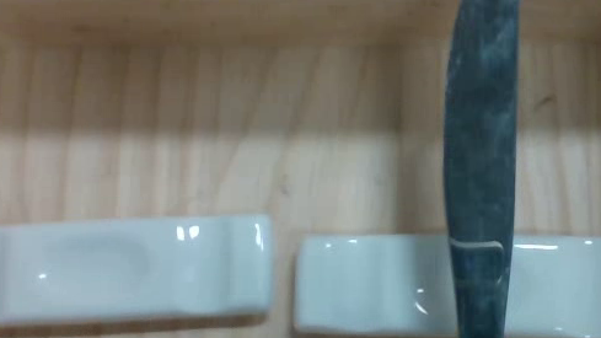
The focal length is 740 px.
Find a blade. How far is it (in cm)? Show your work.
Location: (481, 122)
Edge pixels: (446, 191), (514, 192)
Size in pixels = sqrt((514 - 446)^2 + (192 - 191)^2) = 68 px
Actual size: about 1.6 cm
Distance from the camera = focal length * actual size / size in pixels = 740 * 1.6 / 68 = 17.4 cm
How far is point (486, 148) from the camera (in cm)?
16.6
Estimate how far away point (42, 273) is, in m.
0.245
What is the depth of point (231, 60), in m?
0.270
